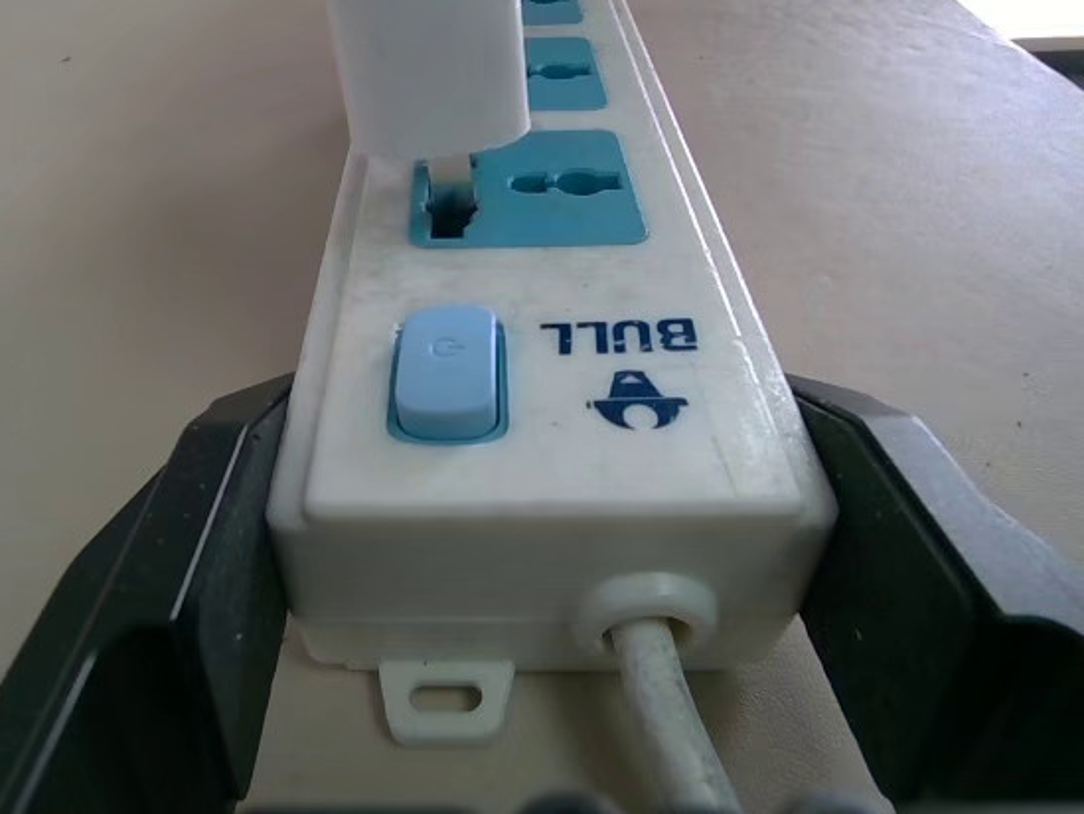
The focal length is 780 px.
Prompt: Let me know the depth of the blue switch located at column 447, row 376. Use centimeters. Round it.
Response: about 8 centimeters

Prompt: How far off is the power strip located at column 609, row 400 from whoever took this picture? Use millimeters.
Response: about 86 millimeters

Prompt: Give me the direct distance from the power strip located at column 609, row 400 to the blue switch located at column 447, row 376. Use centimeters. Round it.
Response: about 2 centimeters

